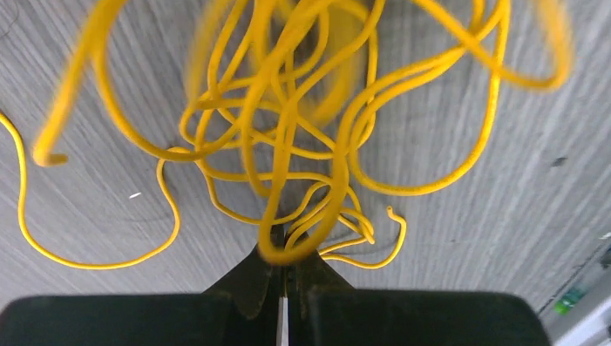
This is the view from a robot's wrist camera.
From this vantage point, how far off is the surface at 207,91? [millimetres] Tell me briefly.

The surface at 207,91 sits about 99 millimeters away.

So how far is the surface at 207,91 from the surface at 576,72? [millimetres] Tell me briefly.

Around 87 millimeters.

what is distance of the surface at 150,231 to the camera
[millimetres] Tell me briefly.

Estimated at 163 millimeters.

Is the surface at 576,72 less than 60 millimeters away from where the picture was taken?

No.

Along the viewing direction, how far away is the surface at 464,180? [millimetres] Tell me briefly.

The depth is 116 millimeters.

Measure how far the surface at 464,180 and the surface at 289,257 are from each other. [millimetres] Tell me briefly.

About 58 millimeters.

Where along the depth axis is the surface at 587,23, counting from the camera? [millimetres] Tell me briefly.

Maybe 77 millimeters.

